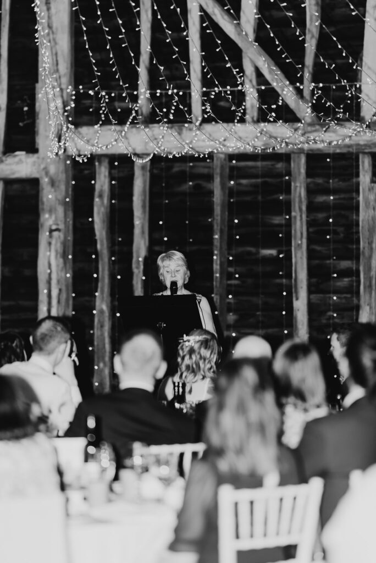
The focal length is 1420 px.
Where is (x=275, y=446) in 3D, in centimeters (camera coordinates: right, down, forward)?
(24, 45, 390)

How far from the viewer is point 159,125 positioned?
13529 millimetres

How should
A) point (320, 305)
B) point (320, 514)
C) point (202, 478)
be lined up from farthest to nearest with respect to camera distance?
point (320, 305) → point (320, 514) → point (202, 478)

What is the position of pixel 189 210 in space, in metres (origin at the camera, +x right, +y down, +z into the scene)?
(0.02, -0.70, 13.89)

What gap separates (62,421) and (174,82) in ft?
23.3

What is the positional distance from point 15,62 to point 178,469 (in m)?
9.38

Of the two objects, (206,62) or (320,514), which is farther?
(206,62)

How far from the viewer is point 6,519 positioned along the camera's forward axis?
149 inches

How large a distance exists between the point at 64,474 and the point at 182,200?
8544 millimetres

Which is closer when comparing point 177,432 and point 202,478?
point 202,478

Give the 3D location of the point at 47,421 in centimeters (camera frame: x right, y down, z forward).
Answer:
(-67, 67, 679)

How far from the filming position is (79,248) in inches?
551

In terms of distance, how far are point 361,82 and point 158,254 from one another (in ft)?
8.43

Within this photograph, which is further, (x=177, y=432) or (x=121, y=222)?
(x=121, y=222)

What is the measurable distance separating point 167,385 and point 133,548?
14.8 ft

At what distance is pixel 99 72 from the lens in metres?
14.0

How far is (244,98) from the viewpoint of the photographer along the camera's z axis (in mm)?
13737

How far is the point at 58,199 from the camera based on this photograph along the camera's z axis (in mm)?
13675

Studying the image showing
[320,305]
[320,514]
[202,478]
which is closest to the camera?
[202,478]

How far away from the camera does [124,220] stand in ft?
46.0

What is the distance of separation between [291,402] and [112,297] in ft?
28.4

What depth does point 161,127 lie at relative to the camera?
1352cm

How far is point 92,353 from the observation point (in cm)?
1381
